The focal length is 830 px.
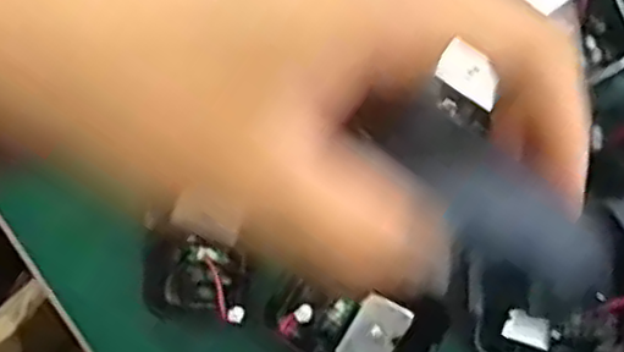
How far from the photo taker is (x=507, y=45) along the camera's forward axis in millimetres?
171

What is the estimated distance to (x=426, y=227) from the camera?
0.178 meters

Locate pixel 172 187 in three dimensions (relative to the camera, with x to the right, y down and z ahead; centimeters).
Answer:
(-2.7, 0.2, 16.1)

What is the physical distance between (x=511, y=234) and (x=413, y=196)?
0.079 feet

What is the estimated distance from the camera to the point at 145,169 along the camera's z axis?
0.161 metres

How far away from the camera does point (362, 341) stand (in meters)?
0.315

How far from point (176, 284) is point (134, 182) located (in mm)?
177

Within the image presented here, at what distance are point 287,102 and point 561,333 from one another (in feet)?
0.665

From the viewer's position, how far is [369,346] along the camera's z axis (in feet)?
1.029

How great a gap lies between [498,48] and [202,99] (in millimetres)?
62

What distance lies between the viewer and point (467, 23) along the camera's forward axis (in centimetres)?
16.8

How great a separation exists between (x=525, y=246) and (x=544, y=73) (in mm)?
38

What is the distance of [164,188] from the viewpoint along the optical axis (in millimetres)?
162

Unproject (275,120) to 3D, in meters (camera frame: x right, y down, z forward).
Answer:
(-0.007, -0.010, 0.156)

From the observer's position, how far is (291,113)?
157 mm

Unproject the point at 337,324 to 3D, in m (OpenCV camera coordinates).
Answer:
(0.010, 0.058, 0.324)

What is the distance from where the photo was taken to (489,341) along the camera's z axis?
30.0 cm
